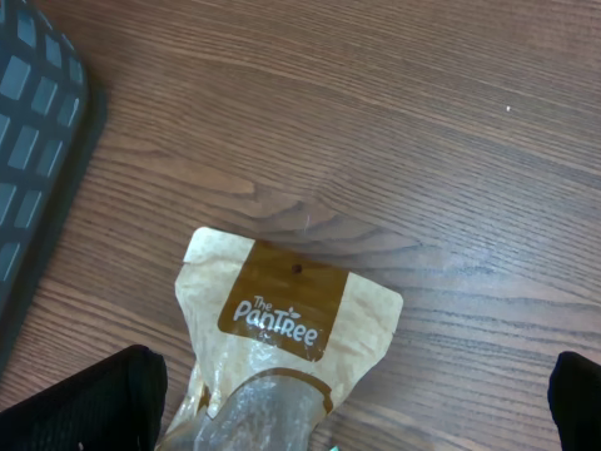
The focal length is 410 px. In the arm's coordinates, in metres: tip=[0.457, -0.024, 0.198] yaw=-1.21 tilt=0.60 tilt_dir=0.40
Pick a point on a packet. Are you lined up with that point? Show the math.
Packet: at (292, 320)
Where the gripper would land, going straight down: (358, 316)
Gap right in the picture ≈ -0.041 m
Gap up in the picture ≈ -0.002 m
Picture right, in the arm's axes = (cos(yaw), sin(yaw)) = (cos(-1.21), sin(-1.21)) = (0.353, -0.936)
Picture up, in the arm's axes = (-sin(yaw), cos(yaw)) = (0.936, 0.353)
Move = gap right × picture right + gap up × picture up = -0.041 × (0.353, -0.936) + (-0.002) × (0.936, 0.353) = (-0.016, 0.038) m
New position = tip + move = (0.457, -0.024) + (-0.016, 0.038) = (0.441, 0.014) m
Distance to move = √((-0.016)² + 0.038²) = 0.041 m
Lined up (within 0.02 m)? 0.041 ≥ 0.02, so no
